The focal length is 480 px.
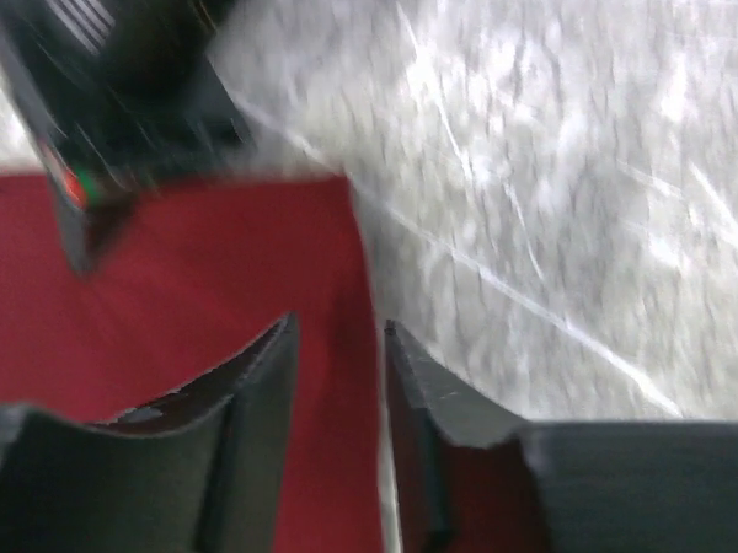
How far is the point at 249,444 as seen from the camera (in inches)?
3.59

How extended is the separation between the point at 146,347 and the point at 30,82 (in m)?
0.12

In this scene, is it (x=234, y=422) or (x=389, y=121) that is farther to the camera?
(x=389, y=121)

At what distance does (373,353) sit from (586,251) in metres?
0.10

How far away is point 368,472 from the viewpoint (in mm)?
211

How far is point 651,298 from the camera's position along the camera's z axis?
20.9 centimetres

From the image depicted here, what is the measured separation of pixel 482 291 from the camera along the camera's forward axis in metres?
0.22

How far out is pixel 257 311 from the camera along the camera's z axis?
0.21 metres

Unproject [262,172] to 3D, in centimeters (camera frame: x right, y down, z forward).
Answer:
(-5.2, -5.1, 23.5)

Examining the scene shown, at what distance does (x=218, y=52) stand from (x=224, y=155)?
0.09 metres

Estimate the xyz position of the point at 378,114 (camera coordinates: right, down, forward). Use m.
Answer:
(0.004, -0.078, 0.232)

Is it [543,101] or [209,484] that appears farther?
[543,101]

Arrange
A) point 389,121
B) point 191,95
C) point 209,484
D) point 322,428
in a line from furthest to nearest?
1. point 389,121
2. point 322,428
3. point 191,95
4. point 209,484

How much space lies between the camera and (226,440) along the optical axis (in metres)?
0.08

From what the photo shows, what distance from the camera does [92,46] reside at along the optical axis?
0.14 m

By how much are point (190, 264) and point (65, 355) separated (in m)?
0.08

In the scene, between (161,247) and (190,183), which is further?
(161,247)

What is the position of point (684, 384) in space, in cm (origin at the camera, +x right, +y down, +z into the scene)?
(13.3, 4.5, 20.3)

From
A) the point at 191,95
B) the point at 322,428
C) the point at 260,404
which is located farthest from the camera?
the point at 322,428

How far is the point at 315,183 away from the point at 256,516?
0.528ft

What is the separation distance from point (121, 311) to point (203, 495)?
0.19m

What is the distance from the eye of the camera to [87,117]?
148 mm

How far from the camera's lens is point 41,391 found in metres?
0.23
